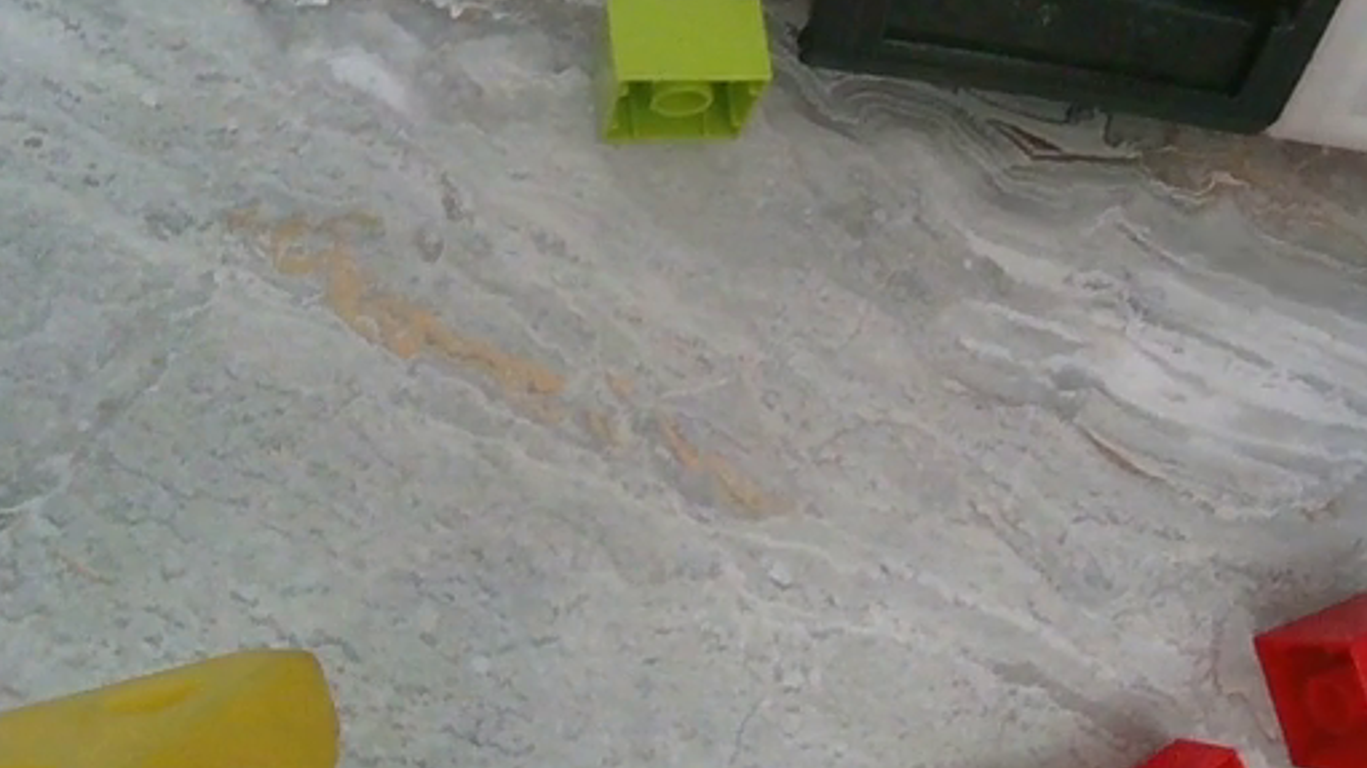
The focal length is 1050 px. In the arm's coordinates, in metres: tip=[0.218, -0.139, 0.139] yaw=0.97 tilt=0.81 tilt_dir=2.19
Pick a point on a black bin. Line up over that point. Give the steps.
Black bin: at (1044, 36)
Where the gripper would land: (639, 672)
Error right in the picture ≈ 0.075 m
Error up in the picture ≈ 0.134 m
Picture right, in the arm's axes = (cos(yaw), sin(yaw)) = (cos(0.97), sin(0.97)) = (0.565, 0.825)
Picture up, in the arm's axes = (-sin(yaw), cos(yaw)) = (-0.825, 0.565)
Move = error right × picture right + error up × picture up = 0.075 × (0.565, 0.825) + 0.134 × (-0.825, 0.565) = (-0.068, 0.138) m
New position = tip + move = (0.218, -0.139) + (-0.068, 0.138) = (0.150, -0.001) m
Distance to move = √((-0.068)² + 0.138²) = 0.154 m
Lined up before the move (within 0.02 m)? 0.154 ≥ 0.02, so no
